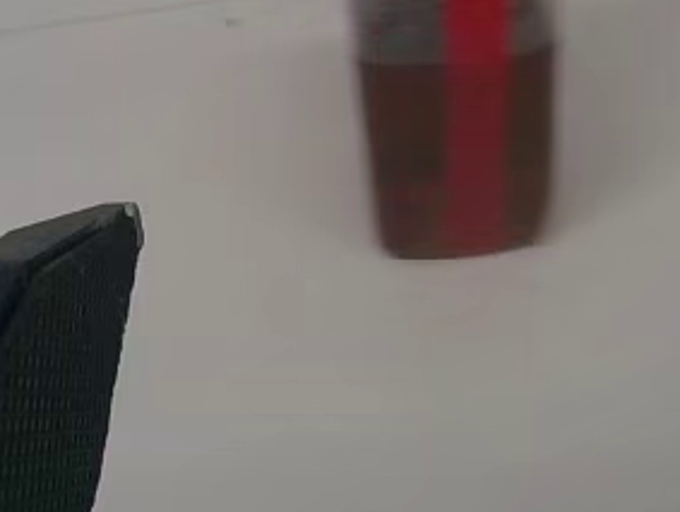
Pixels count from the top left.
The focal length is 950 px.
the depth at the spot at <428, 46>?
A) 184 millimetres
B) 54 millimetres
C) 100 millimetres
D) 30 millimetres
A
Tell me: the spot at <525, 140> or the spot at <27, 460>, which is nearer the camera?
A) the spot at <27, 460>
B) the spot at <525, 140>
A
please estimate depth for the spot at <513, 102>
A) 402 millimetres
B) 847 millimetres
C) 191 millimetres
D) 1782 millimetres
C
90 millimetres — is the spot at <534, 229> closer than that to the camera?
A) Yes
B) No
B
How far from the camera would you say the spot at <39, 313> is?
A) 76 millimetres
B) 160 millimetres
A
